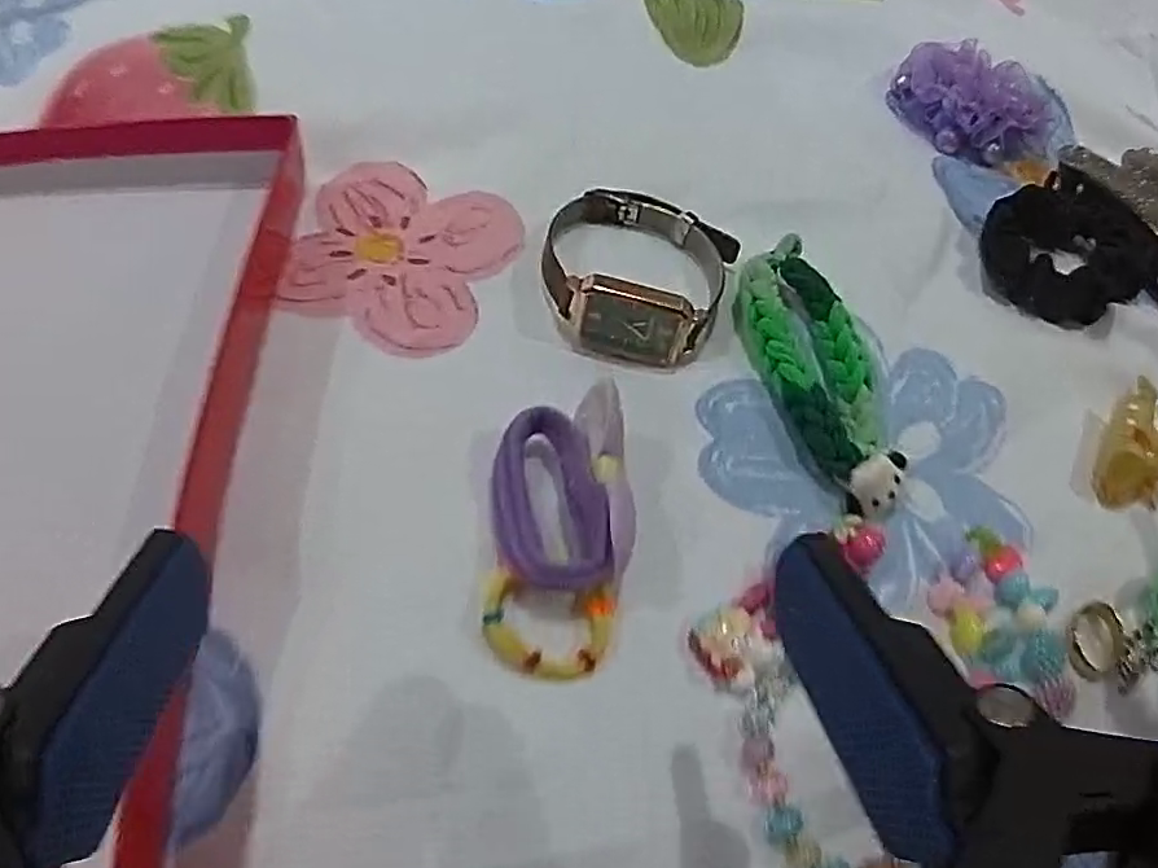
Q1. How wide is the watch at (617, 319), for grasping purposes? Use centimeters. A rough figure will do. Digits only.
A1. 6

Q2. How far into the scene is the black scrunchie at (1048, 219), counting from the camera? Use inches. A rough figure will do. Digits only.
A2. 10

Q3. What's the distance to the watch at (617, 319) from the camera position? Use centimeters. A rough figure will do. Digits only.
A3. 23

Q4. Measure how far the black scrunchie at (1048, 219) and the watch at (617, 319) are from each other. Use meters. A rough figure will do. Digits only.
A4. 0.19

